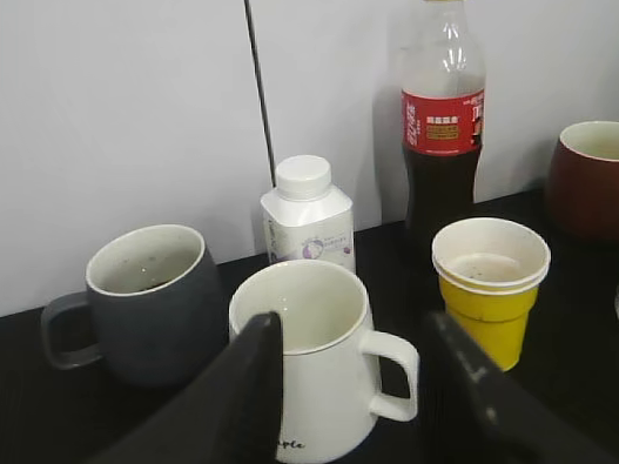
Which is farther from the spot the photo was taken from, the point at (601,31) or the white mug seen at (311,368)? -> The point at (601,31)
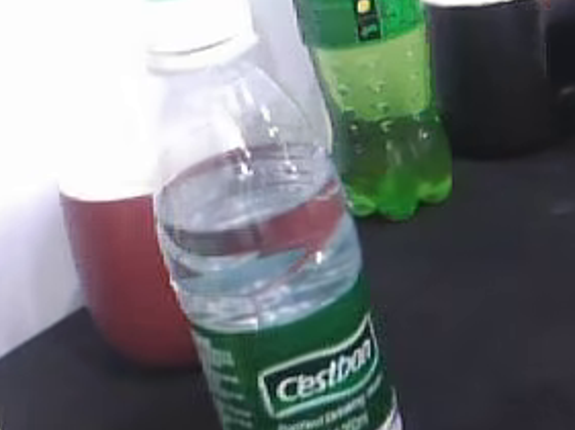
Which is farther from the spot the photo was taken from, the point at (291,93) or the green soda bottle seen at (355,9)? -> The point at (291,93)
